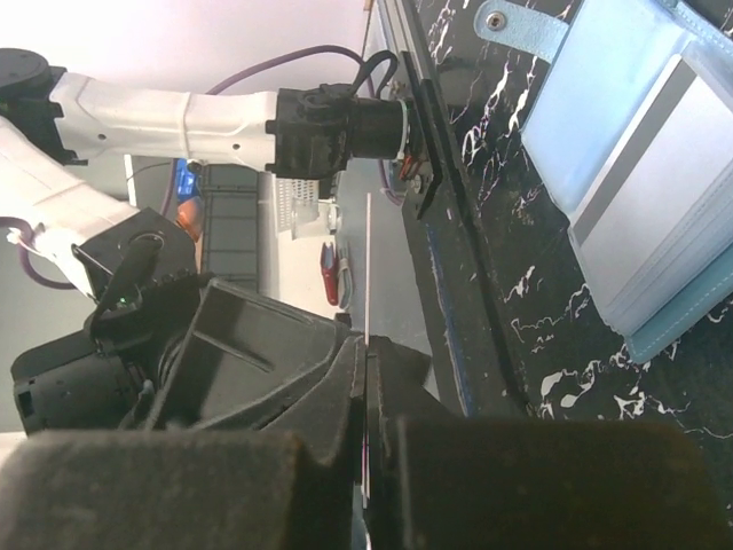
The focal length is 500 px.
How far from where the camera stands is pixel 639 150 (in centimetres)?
19.4

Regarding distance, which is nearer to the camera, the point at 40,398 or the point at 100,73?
the point at 40,398

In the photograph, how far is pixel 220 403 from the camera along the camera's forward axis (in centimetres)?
20.1

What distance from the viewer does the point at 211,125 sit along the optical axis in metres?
0.47

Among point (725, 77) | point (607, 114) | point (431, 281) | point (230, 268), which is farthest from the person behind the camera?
point (230, 268)

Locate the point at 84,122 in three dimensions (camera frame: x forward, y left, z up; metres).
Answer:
(0.447, 0.253, 0.137)

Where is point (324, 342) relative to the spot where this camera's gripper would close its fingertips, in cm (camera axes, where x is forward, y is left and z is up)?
(1.7, 0.9, -0.3)

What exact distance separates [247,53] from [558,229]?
65.3 cm

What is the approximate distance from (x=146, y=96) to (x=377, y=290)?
0.38 metres

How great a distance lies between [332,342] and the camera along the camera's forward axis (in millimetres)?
163

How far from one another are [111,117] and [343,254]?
529 mm

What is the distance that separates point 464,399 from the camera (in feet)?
1.32

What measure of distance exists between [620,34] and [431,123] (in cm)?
28.1

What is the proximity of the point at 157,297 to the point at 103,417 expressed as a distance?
7.6cm

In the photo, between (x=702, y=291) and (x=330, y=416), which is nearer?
(x=330, y=416)

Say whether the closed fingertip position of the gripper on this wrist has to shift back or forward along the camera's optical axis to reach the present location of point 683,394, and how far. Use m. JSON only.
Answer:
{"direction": "forward", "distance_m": 0.041}

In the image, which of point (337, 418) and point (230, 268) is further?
point (230, 268)

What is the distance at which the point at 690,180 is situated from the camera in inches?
6.61

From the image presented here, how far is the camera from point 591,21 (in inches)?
8.94

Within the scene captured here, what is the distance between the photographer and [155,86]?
0.78 m

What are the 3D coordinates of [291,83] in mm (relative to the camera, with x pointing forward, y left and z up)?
(814, 122, 313)

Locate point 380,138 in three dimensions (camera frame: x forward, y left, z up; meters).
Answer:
(0.512, -0.015, 0.141)

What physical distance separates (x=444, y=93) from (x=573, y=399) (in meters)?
0.30

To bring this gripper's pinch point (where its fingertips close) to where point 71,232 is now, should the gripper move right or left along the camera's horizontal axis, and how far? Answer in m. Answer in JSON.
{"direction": "left", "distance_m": 0.193}

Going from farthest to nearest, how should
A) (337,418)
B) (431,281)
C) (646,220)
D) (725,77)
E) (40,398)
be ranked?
(431,281) → (40,398) → (646,220) → (725,77) → (337,418)

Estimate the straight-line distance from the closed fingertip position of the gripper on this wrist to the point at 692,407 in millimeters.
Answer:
139

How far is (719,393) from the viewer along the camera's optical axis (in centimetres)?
17.5
